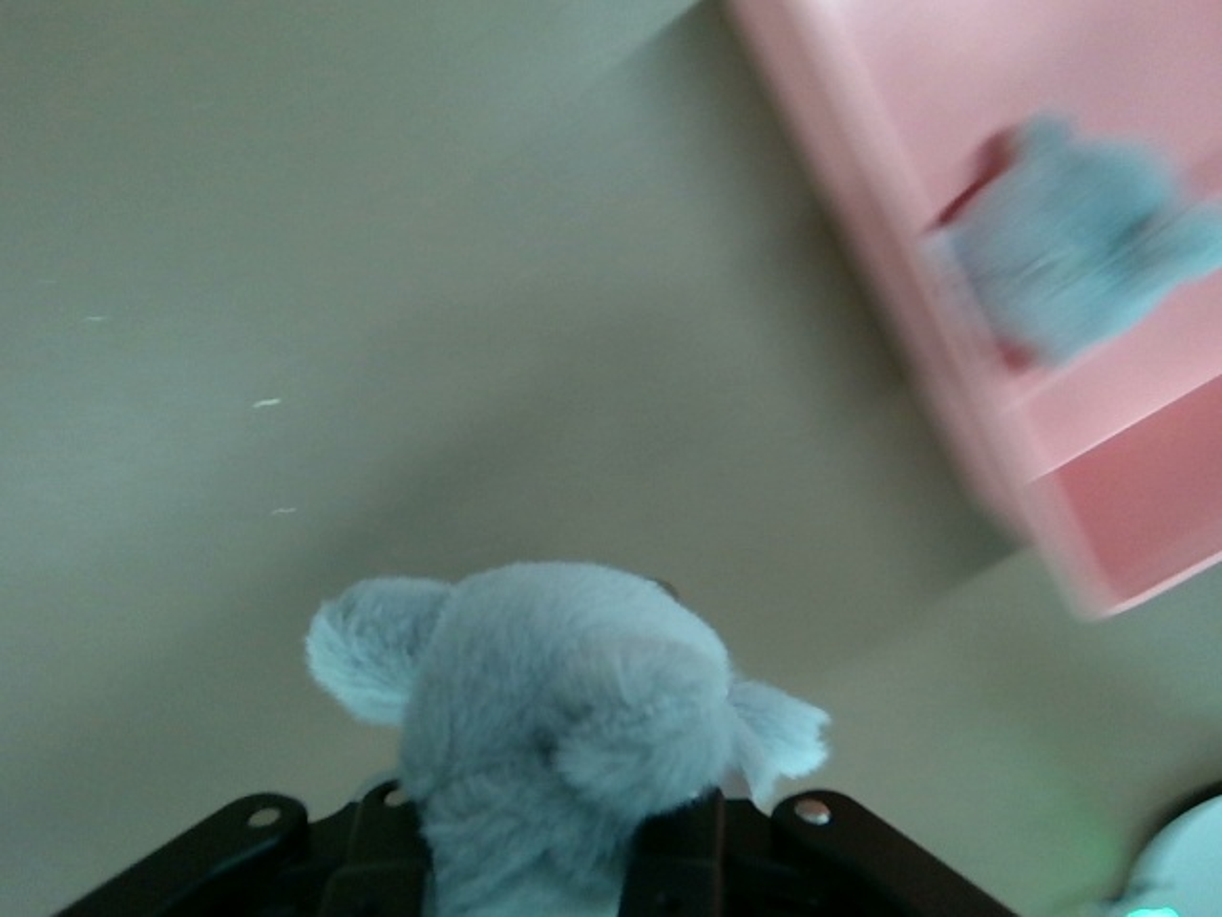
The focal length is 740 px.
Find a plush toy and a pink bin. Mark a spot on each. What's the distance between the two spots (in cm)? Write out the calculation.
Plush toy: pixel (1079, 237), depth ≈ 33.7 cm
Pink bin: pixel (1096, 453), depth ≈ 39.4 cm
Difference in the image plane ≈ 10.9 cm
Depth difference = 39.4 - 33.7 = 5.7 cm
Total distance = √(difference in the image plane² + depth difference²) = √(10.9² + 5.7²) = 12.3 cm
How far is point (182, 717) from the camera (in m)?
0.416
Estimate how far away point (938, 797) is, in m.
0.469
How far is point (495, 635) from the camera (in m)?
0.136
